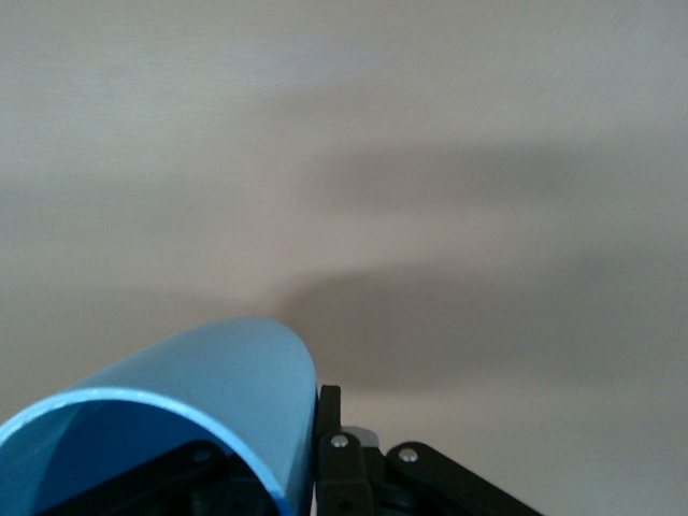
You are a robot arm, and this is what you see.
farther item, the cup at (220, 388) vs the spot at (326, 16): the spot at (326, 16)
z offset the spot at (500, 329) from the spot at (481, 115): 35 mm
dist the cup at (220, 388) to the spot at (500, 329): 178 mm
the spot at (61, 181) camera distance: 214 mm
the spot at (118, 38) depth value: 193 mm
